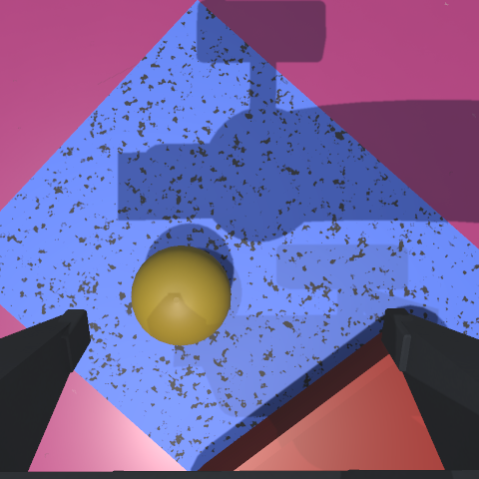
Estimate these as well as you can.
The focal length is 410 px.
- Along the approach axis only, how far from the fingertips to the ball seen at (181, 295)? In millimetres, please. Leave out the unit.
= 78
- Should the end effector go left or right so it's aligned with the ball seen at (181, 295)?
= left
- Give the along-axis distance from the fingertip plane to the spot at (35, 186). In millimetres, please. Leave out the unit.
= 152
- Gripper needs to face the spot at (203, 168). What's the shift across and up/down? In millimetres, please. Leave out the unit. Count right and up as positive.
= (-21, 22)
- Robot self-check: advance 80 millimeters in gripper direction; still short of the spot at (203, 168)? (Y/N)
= Y
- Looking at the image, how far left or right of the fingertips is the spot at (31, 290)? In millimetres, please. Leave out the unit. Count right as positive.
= -130
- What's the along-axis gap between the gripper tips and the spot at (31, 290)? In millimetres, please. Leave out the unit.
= 127
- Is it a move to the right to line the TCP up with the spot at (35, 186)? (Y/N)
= N
